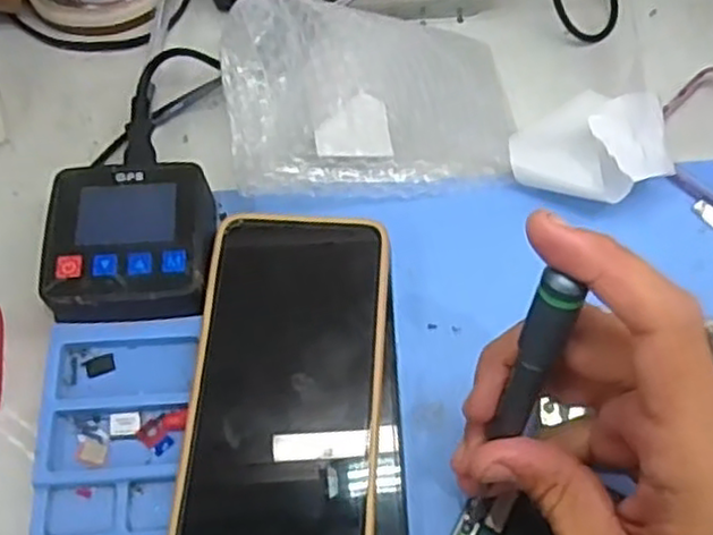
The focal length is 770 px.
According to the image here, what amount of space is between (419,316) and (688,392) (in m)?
0.159

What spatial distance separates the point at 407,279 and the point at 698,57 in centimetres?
21.8

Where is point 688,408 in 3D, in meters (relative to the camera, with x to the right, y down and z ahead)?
(0.095, 0.040, 0.217)

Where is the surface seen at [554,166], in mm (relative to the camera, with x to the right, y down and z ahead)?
(96, -49, 369)

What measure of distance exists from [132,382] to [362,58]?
185 millimetres

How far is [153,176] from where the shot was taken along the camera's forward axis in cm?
36.2

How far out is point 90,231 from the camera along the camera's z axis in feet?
1.147

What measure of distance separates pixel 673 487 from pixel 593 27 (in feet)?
0.974

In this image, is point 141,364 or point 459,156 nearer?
point 141,364

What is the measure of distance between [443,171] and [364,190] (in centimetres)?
4.4

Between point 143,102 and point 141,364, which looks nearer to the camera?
point 141,364

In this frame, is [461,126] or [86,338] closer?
[86,338]

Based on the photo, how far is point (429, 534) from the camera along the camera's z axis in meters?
0.322

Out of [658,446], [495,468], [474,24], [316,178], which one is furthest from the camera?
[474,24]

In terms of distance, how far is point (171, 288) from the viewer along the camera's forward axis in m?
0.337

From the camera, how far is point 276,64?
36.8cm

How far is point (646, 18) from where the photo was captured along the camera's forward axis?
1.439ft

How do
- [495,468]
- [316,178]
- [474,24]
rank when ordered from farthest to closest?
[474,24] → [316,178] → [495,468]

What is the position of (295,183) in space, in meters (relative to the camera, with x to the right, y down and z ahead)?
(-0.029, -0.040, 0.368)

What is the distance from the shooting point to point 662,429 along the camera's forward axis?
221mm

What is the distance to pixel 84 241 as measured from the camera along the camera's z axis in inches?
13.68

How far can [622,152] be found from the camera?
33.5 centimetres

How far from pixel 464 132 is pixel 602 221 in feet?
0.273
